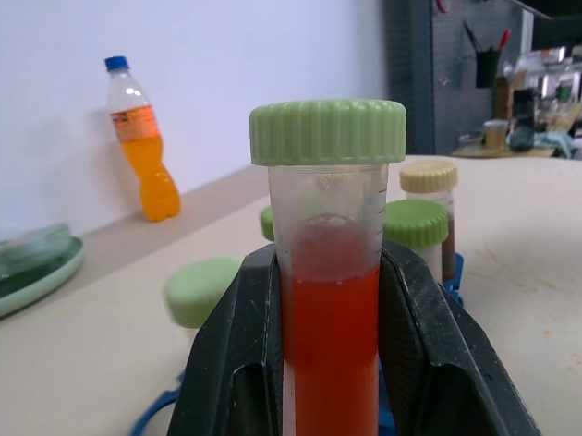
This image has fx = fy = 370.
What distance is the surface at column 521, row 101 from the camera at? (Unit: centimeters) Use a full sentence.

In camera coordinates, the surface at column 521, row 101 has a depth of 113.1 centimeters.

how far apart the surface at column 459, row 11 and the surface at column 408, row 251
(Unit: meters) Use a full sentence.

The real-world distance between the surface at column 459, row 11 and the surface at column 408, row 251 is approximately 1.372 meters.

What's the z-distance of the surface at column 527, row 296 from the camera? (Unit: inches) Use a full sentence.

In this image, the depth of the surface at column 527, row 296 is roughly 10.6 inches.

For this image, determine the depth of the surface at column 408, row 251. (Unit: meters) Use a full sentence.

The surface at column 408, row 251 has a depth from the camera of 0.084 meters.

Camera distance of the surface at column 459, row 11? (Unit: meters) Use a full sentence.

Relative to the camera, the surface at column 459, row 11 sits at a depth of 1.161 meters.

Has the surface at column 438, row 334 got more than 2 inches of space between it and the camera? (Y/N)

Y

